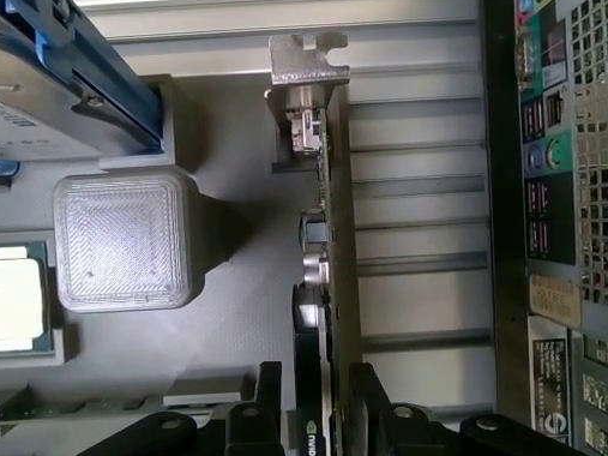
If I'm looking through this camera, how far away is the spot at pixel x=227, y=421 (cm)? 10.7 cm.
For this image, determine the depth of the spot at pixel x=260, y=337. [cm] 23.4 cm.
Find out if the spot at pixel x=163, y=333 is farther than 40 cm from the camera Nope.
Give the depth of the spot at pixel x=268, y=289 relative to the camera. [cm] 23.4 cm.
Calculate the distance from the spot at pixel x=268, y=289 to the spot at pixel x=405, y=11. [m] 0.156 m.
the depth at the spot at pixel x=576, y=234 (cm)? 18.7 cm.
